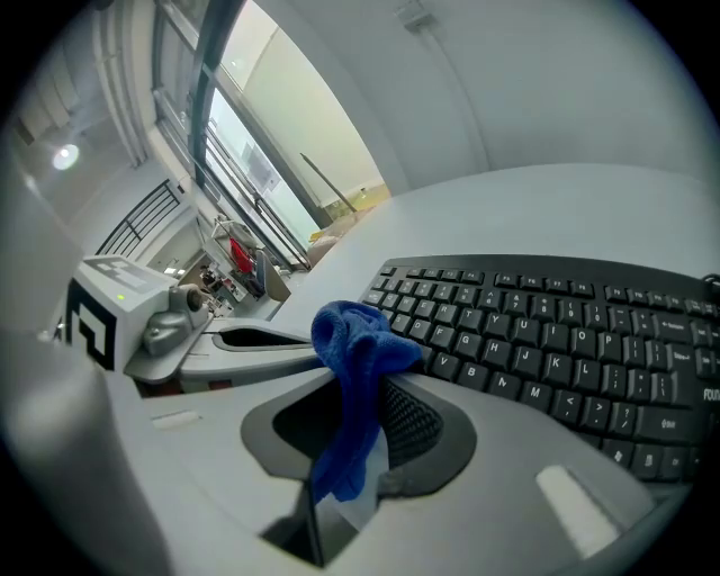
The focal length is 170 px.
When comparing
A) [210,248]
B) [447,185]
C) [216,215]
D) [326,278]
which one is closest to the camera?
[326,278]

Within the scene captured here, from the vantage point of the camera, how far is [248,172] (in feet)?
4.702

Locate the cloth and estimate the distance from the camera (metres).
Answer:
(350, 432), 0.086 metres

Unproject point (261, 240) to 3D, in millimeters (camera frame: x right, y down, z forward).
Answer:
(-1593, -685, 2402)

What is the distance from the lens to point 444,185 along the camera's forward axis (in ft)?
1.312

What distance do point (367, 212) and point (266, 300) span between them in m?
2.731

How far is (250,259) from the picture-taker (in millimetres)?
2261

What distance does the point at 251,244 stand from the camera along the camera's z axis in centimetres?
237.2

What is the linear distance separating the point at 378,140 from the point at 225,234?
2627 millimetres

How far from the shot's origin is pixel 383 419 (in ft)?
0.292

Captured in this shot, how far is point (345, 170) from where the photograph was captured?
1.014 meters

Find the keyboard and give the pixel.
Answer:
[561, 338]

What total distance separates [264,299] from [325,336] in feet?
10.642

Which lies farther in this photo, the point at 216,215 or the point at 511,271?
the point at 216,215

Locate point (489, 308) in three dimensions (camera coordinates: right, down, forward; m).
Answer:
(0.091, 0.018, 0.105)

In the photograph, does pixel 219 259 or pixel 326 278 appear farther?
pixel 219 259

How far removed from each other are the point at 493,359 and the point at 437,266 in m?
0.104

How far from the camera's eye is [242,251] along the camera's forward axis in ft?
7.116

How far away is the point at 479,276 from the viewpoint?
0.126m
